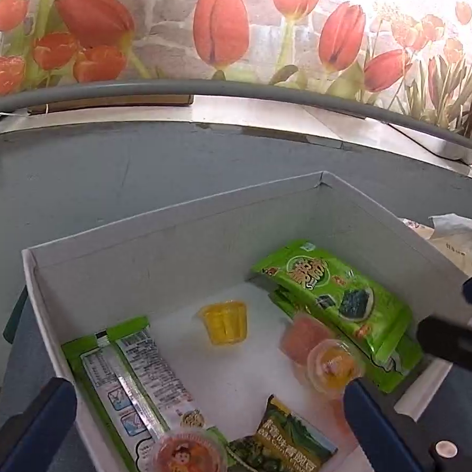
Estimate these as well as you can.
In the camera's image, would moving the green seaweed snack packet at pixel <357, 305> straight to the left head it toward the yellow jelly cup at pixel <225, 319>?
yes
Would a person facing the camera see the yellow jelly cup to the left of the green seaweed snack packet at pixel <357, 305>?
no
